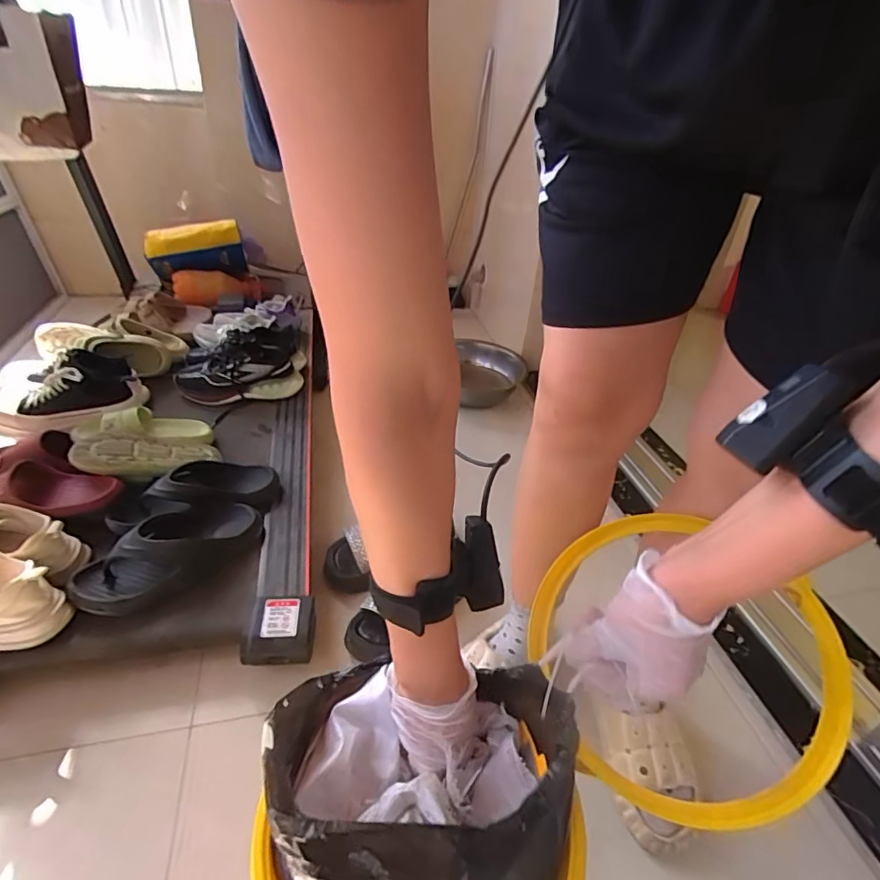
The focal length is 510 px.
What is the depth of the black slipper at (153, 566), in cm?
80.2
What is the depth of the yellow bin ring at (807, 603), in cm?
49.2
